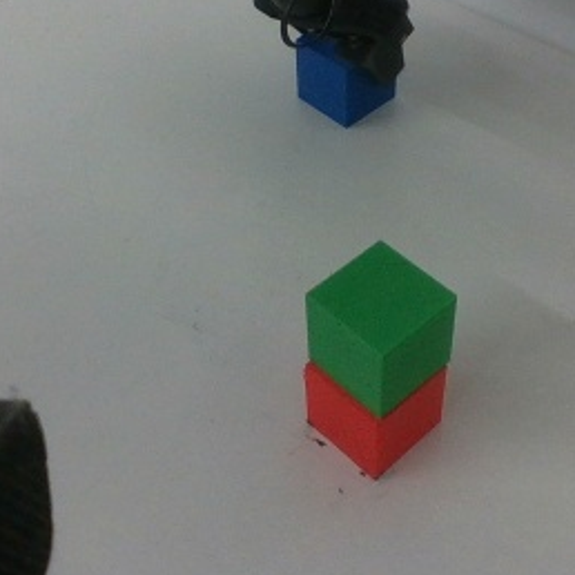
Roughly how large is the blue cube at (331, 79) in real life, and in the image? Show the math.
Actual size ≈ 6.4 cm
Endpoints: (297, 56), (374, 109)
Size in the image = √((374 − 297)² + (109 − 56)²) = 93 px
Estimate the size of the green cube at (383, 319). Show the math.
Actual size ≈ 6.5 cm
Endpoints: (334, 377), (424, 272)
Size in the image = √((424 − 334)² + (377 − 272)²) = 138 px
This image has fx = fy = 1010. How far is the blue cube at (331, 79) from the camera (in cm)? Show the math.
Distance = focal length × actual size / size in the image = 1010 × 6.4 / 93 = 69.5 cm
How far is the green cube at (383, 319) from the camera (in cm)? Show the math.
Distance = focal length × actual size / size in the image = 1010 × 6.5 / 138 = 47.6 cm
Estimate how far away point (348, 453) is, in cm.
51.2
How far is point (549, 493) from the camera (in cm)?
50.2
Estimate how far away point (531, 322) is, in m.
0.57
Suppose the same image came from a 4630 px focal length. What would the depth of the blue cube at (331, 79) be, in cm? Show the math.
Distance = focal length × actual size / size in the image = 4630 × 6.4 / 93 = 318.6 cm
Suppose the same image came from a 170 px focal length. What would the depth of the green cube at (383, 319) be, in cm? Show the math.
Distance = focal length × actual size / size in the image = 170 × 6.5 / 138 = 8.0 cm
